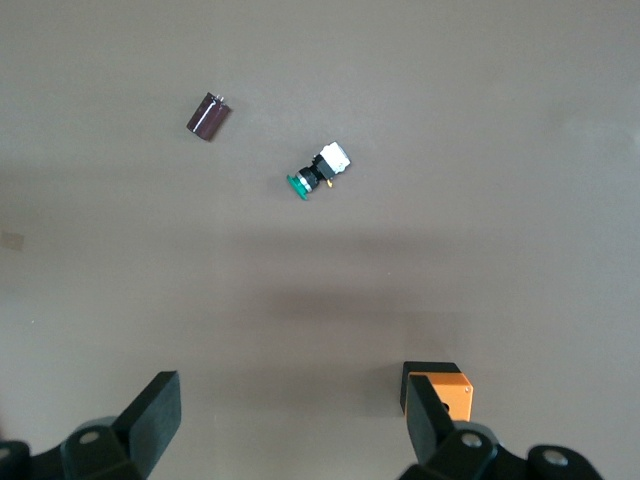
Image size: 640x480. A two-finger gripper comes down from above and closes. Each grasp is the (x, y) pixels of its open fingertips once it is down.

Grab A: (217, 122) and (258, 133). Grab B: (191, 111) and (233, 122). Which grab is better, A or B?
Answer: B

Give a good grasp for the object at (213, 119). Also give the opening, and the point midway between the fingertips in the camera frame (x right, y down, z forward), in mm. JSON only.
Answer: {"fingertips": [[192, 105], [227, 131]], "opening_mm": 52, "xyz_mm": [-141, -154, 483]}

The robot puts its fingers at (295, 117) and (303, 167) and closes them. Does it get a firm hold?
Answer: No

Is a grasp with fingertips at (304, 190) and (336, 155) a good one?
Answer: No

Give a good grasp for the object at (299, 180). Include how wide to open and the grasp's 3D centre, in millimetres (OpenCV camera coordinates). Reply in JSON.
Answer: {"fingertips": [[305, 154], [335, 191]], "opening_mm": 60, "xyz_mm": [-3, -88, 496]}

